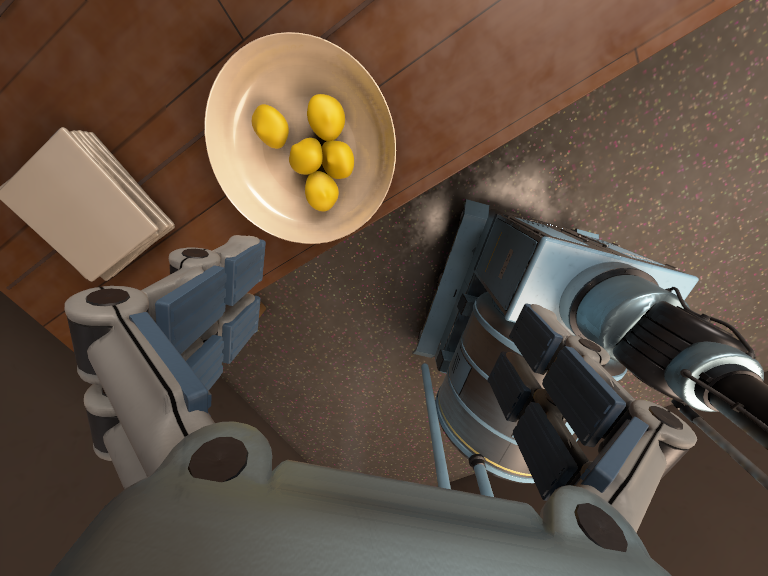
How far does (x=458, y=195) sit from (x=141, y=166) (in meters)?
1.04

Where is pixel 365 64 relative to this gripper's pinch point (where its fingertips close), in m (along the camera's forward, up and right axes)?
(0.275, 0.322, -0.027)

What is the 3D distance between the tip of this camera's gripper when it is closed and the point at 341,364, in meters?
1.52

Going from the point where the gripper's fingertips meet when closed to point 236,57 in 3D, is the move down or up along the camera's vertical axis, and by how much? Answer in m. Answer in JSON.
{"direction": "up", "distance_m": 0.298}

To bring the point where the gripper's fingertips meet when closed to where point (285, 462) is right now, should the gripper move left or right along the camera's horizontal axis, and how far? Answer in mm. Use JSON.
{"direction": "left", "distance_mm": 18}

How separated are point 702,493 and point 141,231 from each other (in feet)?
7.16

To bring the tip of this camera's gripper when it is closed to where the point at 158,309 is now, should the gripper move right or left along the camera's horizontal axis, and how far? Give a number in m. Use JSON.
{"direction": "left", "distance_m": 0.059}

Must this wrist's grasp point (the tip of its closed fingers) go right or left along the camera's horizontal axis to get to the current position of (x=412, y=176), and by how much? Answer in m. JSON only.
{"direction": "right", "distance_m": 0.043}

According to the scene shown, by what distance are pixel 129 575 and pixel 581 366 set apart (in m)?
0.12

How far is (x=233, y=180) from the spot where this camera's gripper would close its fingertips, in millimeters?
418

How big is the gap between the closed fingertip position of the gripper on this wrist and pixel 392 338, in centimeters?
140.0

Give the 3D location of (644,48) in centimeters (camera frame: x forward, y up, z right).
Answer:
(40.9, 31.9, 34.7)

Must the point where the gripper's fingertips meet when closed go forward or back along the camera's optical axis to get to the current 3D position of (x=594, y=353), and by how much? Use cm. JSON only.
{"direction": "back", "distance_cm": 3.8}

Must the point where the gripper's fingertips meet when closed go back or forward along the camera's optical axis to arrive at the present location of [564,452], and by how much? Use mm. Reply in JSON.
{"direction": "back", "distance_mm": 45}

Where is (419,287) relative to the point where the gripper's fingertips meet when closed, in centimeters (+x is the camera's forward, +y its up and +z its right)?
(126.2, 1.6, 16.2)

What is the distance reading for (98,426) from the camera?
0.262ft

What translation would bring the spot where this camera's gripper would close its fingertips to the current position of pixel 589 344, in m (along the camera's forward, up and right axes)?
(-0.032, -0.008, 0.076)

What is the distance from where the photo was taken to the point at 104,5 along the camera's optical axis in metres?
0.40

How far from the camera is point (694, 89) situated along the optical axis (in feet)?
3.53

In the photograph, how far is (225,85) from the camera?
1.309ft
